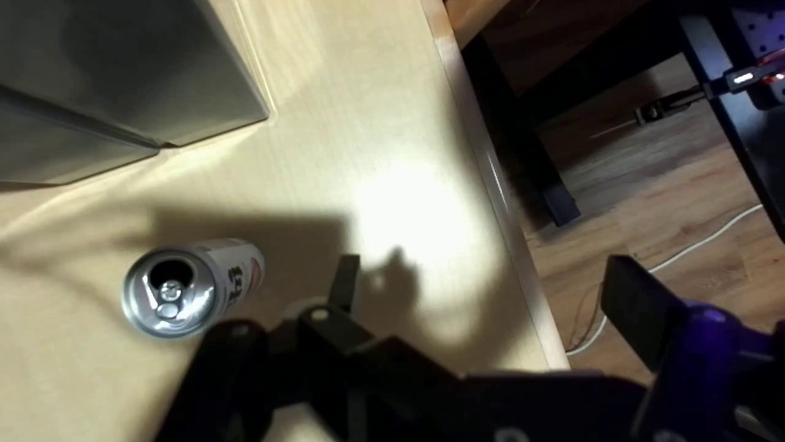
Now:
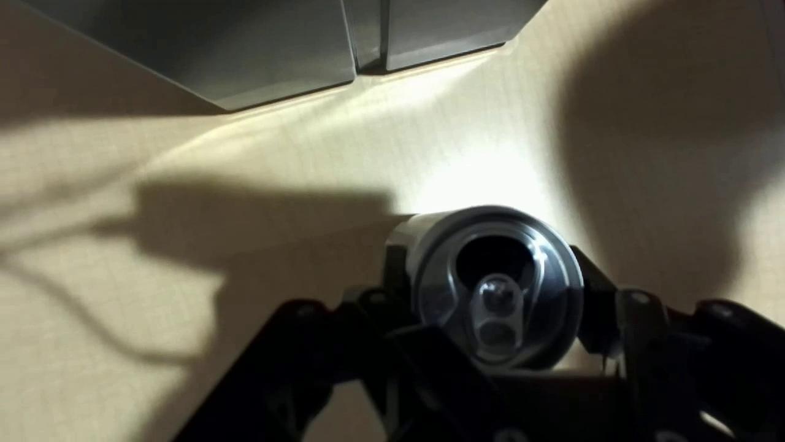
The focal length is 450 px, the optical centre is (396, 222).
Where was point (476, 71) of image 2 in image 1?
[249, 138]
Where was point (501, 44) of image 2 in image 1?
[265, 119]
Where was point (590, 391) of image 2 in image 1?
on the gripper
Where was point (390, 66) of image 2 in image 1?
[180, 143]
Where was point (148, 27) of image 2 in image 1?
out of view
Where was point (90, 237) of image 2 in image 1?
out of view
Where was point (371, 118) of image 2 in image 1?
[175, 178]
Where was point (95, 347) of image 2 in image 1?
out of view
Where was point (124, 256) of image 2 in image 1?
out of view
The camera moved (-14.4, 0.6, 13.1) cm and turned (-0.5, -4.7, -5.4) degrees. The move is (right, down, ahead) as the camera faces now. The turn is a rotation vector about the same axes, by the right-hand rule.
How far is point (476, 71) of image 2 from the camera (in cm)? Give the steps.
Match in image 1: (249, 138)
Lens distortion: small
Corrected for the turn = (249, 138) rotated by (0.5, 4.7, 5.4) degrees = (297, 124)
Parallax in x = 297 - 476 = -179 px
Pixels from centre = 297 - 396 = -99 px
Depth = (focal length * move right - pixels from centre * move ahead) / parallax = (450 * (-14.4) - (-99) * 13.1) / (-179) = (-6480 - (-1296.9)) / (-179) = -5183.1 / (-179) = 29.0 cm
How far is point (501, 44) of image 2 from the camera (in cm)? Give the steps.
Match in image 1: (265, 119)
Lens distortion: small
Corrected for the turn = (265, 119) rotated by (0.5, 4.7, 5.4) degrees = (314, 107)
Parallax in x = 314 - 501 = -187 px
Pixels from centre = 314 - 396 = -82 px
Depth = (focal length * move right - pixels from centre * move ahead) / parallax = (450 * (-14.4) - (-82) * 13.1) / (-187) = (-6480 - (-1074.2)) / (-187) = -5405.8 / (-187) = 28.9 cm
